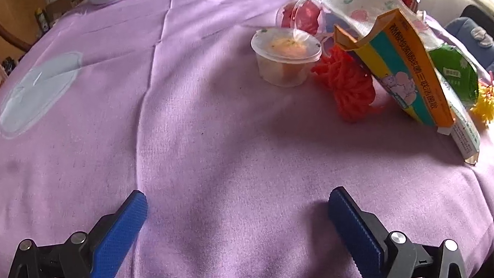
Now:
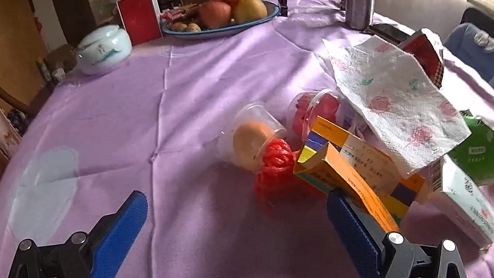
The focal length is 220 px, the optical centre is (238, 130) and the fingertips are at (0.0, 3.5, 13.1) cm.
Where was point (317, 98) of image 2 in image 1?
[300, 2]
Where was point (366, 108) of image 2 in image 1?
[347, 16]
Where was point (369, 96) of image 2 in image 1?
[350, 10]
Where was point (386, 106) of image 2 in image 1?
[365, 17]
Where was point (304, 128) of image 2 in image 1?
[290, 22]
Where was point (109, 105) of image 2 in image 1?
[116, 21]
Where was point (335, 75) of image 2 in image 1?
out of view
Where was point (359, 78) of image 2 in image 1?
out of view
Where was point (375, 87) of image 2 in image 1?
[355, 4]
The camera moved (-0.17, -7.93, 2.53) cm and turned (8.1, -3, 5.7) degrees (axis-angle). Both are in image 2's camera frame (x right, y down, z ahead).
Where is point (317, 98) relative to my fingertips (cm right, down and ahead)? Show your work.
Same point in image 1: (300, 2)
Lens distortion: too large to triangulate
Estimated depth ≈ 16.9 cm
Right of the camera ≈ 6.3 cm
Down from the camera ≈ -2.6 cm
From the fingertips = (right, down, depth) − fingertips = (6.3, -2.6, 16.9) − (0.0, 3.5, 13.1) = (6.3, -6.1, 3.8) cm
Is that point where the fingertips would close? no
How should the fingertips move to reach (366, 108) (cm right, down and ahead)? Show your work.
Same point in image 1: (347, 16)
Lens distortion: too large to triangulate
Estimated depth ≈ 15.6 cm
Right of the camera ≈ 10.3 cm
Down from the camera ≈ -1.8 cm
From the fingertips = (right, down, depth) − fingertips = (10.3, -1.8, 15.6) − (0.0, 3.5, 13.1) = (10.3, -5.3, 2.5) cm
Is that point where the fingertips would close? no
